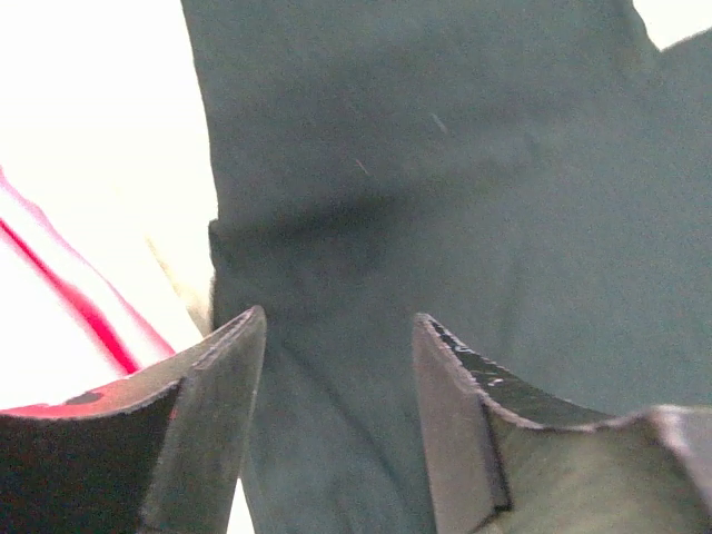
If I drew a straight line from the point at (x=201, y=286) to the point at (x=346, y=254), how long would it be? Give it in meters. About 0.072 m
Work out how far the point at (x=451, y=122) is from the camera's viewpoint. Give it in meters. About 0.213 m
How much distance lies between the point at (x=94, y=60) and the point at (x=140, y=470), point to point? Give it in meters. About 0.183 m
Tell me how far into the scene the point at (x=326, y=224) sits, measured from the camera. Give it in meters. About 0.214 m
